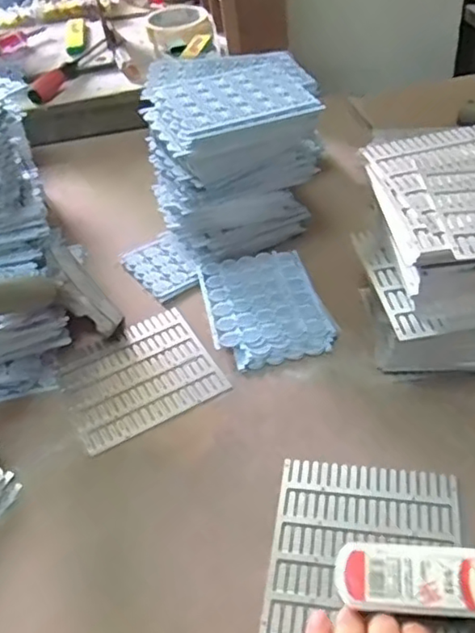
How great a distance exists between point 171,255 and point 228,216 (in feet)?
0.229

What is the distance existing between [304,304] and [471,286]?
0.494ft

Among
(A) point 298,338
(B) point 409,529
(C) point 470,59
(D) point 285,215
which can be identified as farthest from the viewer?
(C) point 470,59

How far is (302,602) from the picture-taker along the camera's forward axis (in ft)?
1.101

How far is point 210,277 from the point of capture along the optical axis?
1.725 ft

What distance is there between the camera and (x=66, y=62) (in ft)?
2.549

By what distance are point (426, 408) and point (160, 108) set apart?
0.971 ft

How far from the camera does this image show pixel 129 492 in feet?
1.303

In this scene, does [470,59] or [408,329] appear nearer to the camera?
[408,329]

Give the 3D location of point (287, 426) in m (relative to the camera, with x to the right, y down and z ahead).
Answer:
(0.035, 0.076, 0.418)

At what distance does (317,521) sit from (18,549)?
18.4cm

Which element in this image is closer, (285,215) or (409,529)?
(409,529)

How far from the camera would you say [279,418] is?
1.388ft

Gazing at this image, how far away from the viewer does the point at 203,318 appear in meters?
0.501

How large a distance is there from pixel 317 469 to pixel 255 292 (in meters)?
0.170

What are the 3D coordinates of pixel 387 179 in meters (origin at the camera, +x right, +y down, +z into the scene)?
(0.104, -0.095, 0.412)

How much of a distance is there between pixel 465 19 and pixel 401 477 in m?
1.493

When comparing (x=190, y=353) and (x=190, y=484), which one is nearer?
(x=190, y=484)

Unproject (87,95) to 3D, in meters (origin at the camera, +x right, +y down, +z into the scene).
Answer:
(-0.179, -0.265, 0.734)

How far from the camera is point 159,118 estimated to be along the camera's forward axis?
1.499 feet

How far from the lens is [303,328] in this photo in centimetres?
47.3

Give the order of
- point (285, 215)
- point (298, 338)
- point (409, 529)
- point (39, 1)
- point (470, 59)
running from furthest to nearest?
1. point (470, 59)
2. point (39, 1)
3. point (285, 215)
4. point (298, 338)
5. point (409, 529)

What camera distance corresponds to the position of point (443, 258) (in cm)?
35.0
